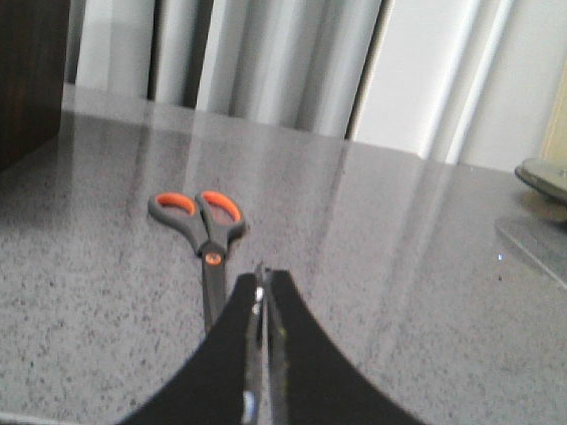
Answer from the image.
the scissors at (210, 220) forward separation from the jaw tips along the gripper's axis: 10.2 inches
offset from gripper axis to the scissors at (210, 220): left: 1.6 inches, down: 4.1 inches
